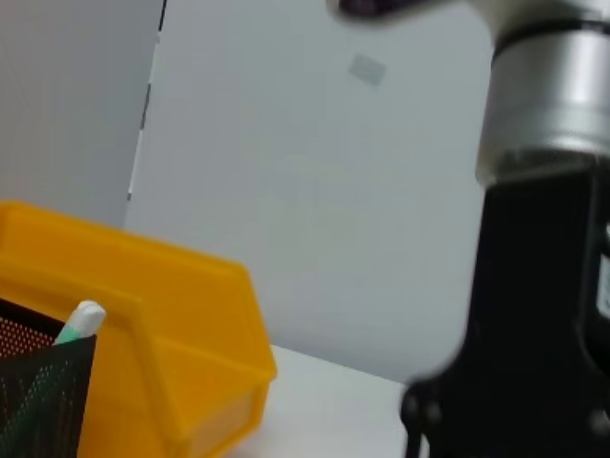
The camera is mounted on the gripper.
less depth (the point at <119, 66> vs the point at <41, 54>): point at <41, 54>
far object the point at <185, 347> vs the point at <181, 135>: point at <181, 135>
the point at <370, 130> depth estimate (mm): 856
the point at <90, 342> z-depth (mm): 425
